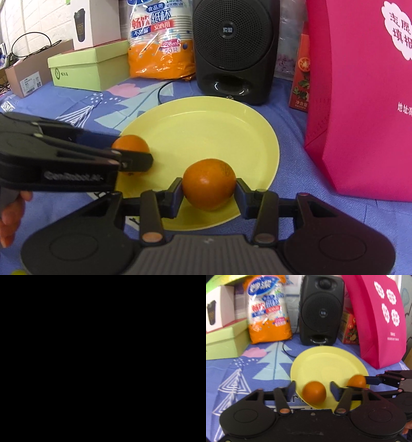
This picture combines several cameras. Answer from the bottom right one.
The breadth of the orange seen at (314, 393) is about 2 inches.
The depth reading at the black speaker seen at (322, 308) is 10 inches.
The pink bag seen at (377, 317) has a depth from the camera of 9 inches.
